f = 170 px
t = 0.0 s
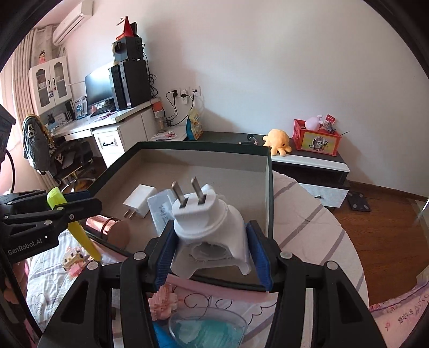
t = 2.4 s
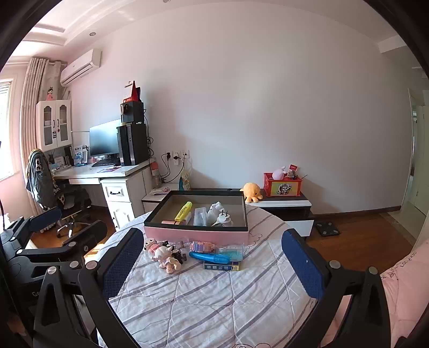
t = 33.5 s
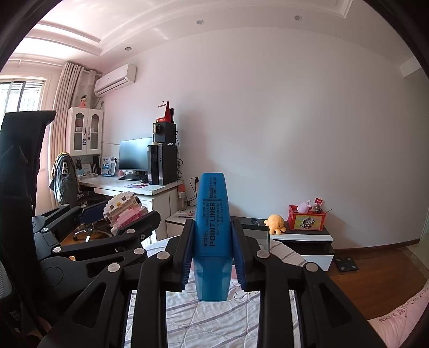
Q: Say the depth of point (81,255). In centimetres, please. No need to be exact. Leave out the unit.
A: 8
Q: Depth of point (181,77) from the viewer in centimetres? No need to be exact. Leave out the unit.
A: 158
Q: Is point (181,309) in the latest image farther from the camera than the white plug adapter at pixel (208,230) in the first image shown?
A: Yes.
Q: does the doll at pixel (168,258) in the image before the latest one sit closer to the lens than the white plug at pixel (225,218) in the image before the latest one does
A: Yes.
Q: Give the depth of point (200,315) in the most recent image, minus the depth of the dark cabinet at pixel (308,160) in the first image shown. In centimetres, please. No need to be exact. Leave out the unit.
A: -65
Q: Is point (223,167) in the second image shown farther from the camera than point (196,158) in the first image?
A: Yes.
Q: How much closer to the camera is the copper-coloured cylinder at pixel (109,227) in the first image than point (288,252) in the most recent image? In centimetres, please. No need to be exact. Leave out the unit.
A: 31
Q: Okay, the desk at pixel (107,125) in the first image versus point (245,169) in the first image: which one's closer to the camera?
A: point (245,169) in the first image
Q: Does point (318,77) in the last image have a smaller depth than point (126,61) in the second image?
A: Yes.
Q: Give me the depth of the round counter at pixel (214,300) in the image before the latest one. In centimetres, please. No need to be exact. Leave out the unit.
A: 25
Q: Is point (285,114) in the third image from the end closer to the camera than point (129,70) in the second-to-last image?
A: Yes.
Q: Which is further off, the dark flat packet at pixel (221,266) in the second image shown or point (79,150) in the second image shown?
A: point (79,150) in the second image shown
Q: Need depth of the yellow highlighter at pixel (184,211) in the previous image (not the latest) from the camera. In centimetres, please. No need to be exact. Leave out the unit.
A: 51
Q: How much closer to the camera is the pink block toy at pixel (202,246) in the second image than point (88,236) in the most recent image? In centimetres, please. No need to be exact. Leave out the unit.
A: 114
